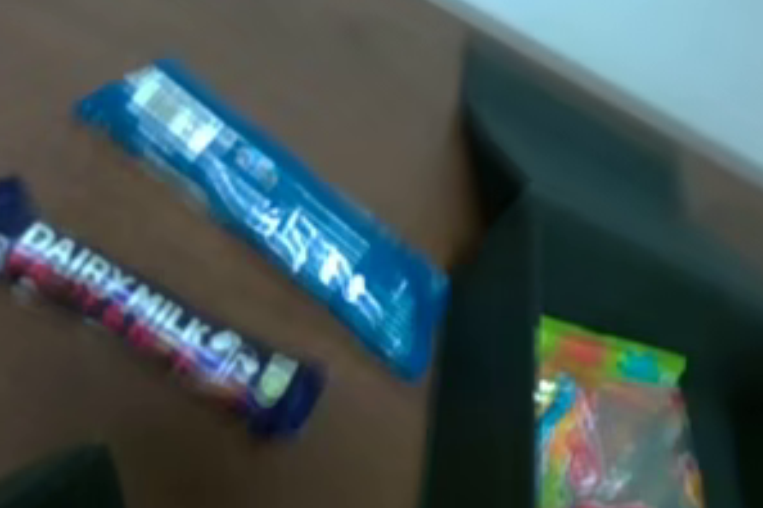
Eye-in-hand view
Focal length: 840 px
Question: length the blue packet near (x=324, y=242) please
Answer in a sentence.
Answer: The span of the blue packet near (x=324, y=242) along its longest direction is 17.4 cm.

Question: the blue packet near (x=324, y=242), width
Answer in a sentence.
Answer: The blue packet near (x=324, y=242) measures 4.0 cm across.

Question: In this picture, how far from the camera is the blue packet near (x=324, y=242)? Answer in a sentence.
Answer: The blue packet near (x=324, y=242) sits 36.3 cm from the camera.

